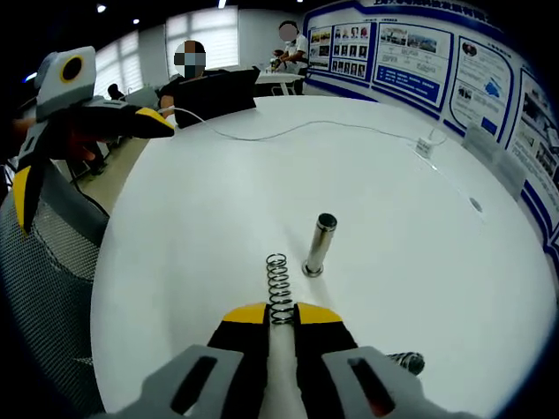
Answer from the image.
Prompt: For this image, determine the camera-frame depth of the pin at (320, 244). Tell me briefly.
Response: The camera is 4.3 inches from the pin at (320, 244).

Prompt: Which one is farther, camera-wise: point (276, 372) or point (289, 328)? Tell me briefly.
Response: Point (289, 328) is farther.

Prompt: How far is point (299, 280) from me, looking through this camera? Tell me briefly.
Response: Close to 5.3 inches.

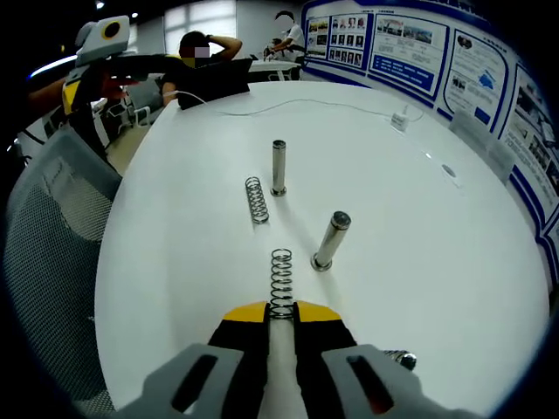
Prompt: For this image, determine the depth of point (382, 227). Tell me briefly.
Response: The camera is 6.6 inches from point (382, 227).

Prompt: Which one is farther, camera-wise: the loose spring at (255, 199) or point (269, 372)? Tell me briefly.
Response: The loose spring at (255, 199) is farther.

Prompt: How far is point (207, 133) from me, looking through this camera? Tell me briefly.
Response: Close to 11.2 inches.

